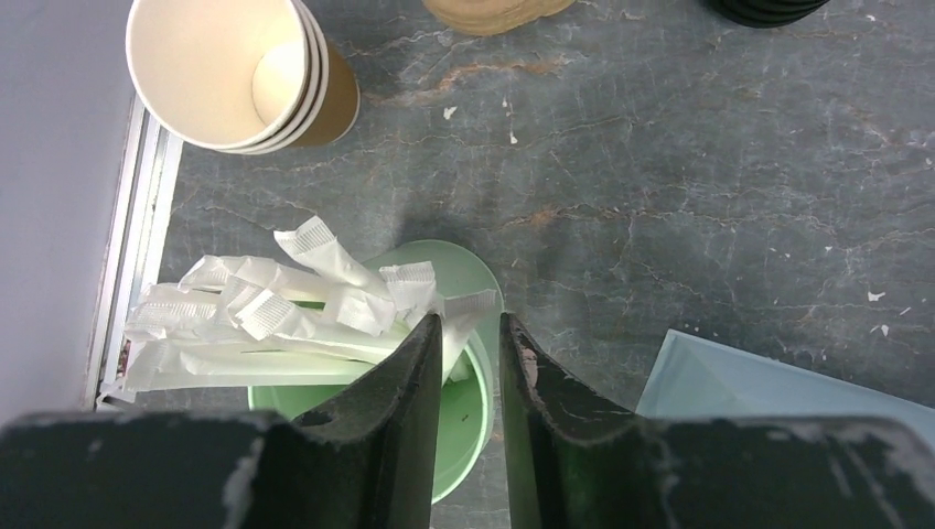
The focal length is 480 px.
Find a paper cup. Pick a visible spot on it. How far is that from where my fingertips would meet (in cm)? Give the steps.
Where the fingertips would meet: at (468, 325), depth: about 14.9 cm
Paper cup: at (218, 63), depth: about 27.1 cm
Forward = object depth - fingertip depth = 27.1 - 14.9 = 12.2 cm
Right of the fingertips: about -14.5 cm
Down from the fingertips: about -13.5 cm
Distance = sqrt(forward^2 + right^2 + down^2) = sqrt(12.2^2 + (-14.5)^2 + (-13.5)^2) = 23.3 cm
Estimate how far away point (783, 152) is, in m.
0.312
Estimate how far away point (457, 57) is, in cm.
32.2
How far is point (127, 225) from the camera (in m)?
0.398
